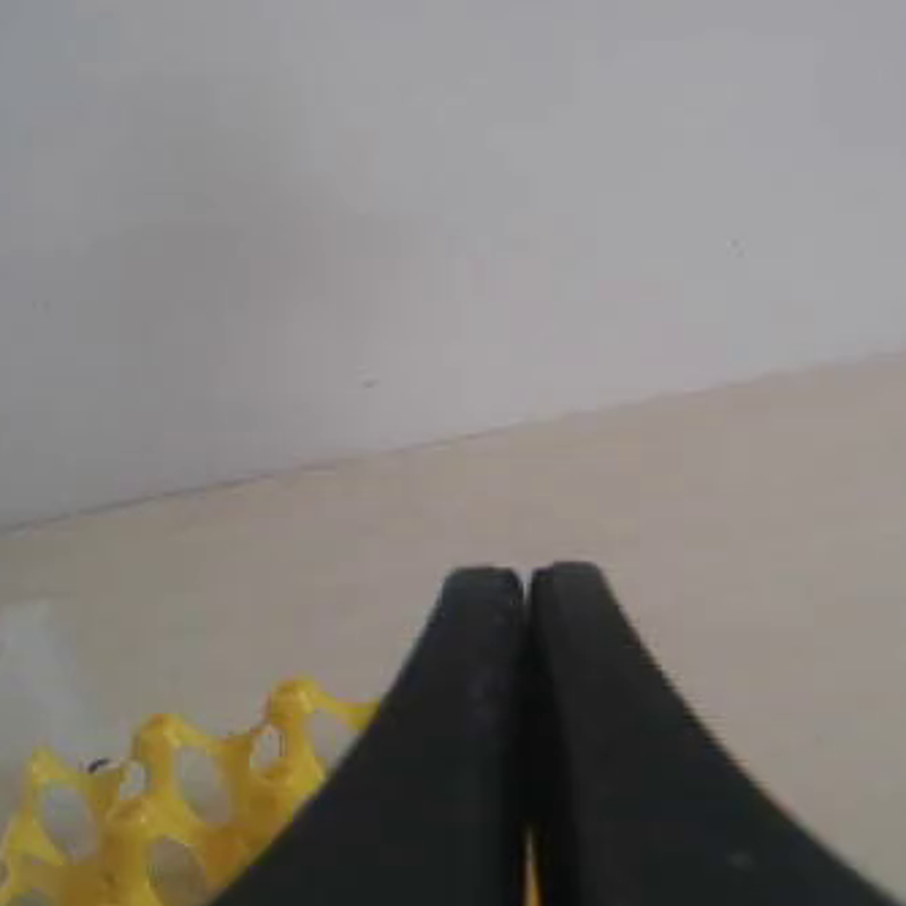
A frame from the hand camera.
(1) I want to know the distance between the gripper fingertips and the yellow tray located at x=145, y=831.
Solution: 341mm
